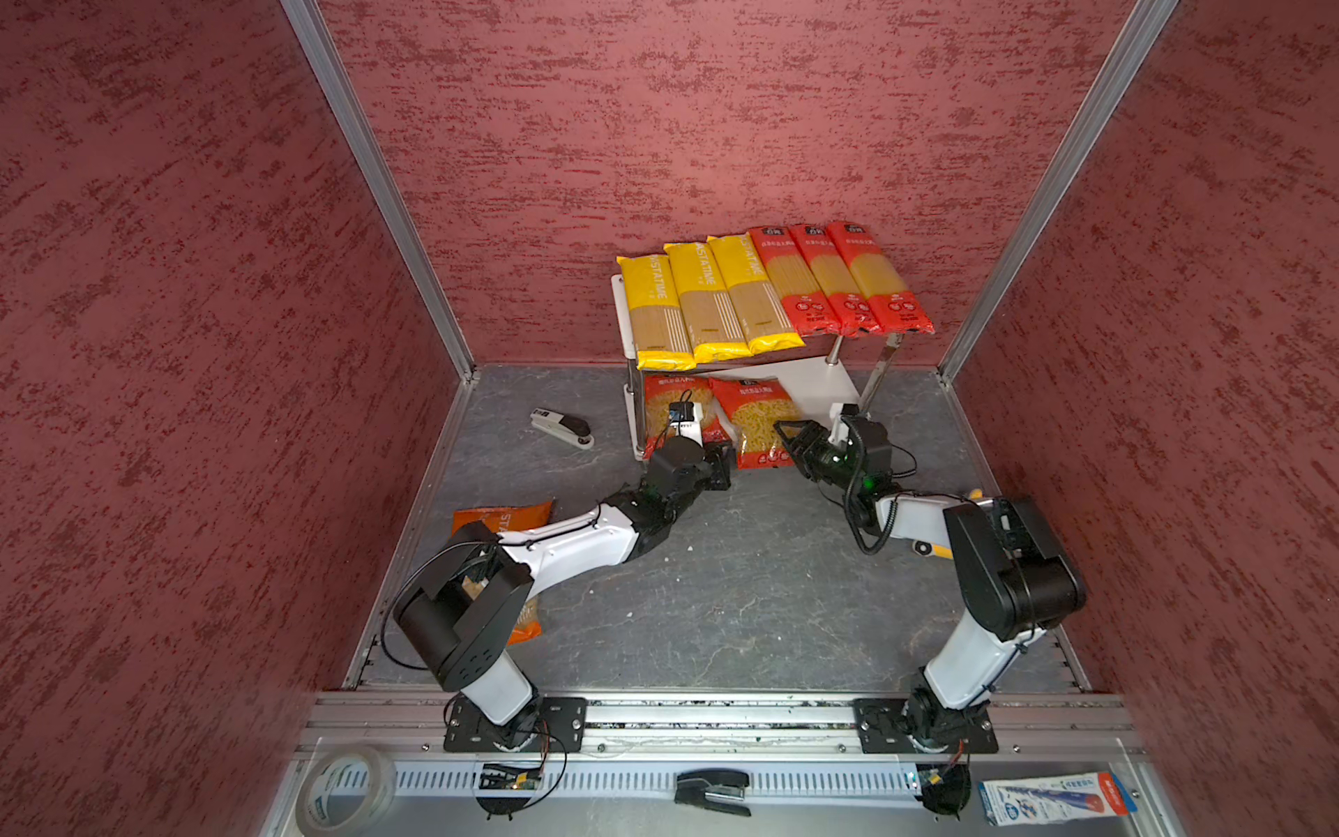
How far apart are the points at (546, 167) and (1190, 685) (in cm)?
123.3
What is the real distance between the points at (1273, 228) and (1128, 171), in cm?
24.7
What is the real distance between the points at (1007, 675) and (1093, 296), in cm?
63.3
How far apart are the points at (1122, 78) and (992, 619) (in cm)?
84.3
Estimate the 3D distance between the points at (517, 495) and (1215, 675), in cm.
109.2
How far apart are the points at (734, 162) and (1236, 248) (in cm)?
68.6
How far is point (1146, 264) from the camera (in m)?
0.742
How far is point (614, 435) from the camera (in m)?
1.101
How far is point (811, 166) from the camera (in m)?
0.884
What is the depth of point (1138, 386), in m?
0.754
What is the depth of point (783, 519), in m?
0.981
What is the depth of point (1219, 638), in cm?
63.9
